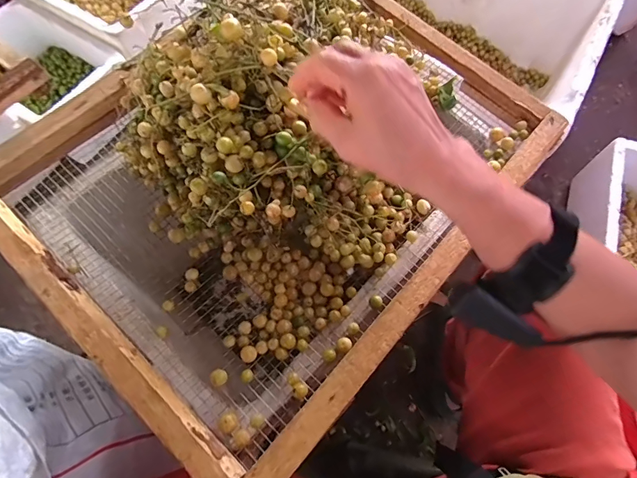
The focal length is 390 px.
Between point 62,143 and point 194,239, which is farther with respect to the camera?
point 62,143

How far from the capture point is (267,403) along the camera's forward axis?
0.387 meters

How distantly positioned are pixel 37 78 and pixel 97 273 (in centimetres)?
41.5

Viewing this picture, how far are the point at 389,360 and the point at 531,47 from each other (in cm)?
82.4

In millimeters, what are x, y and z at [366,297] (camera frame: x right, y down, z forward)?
(56, 65, 433)

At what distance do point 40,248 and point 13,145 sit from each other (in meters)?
0.141

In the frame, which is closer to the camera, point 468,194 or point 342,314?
point 468,194

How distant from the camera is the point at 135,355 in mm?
395

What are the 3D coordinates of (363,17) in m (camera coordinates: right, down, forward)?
(0.057, -0.269, 0.471)

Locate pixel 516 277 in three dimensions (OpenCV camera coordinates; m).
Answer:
(0.142, 0.028, 0.266)

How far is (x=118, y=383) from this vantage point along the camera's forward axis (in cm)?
37.7

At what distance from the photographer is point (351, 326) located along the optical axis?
1.340 ft

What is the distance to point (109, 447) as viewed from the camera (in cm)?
47.9

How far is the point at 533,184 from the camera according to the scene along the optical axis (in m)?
0.885

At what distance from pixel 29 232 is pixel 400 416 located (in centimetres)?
61.9

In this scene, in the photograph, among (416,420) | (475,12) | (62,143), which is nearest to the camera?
(62,143)

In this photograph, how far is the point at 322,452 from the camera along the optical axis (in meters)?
0.680

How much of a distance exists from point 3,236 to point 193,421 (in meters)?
0.291

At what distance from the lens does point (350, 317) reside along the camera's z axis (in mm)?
427

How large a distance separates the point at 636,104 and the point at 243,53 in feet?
3.641

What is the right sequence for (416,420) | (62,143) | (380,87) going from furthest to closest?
(416,420)
(62,143)
(380,87)

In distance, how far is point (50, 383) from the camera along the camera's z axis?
507 millimetres

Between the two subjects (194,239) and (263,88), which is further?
(194,239)
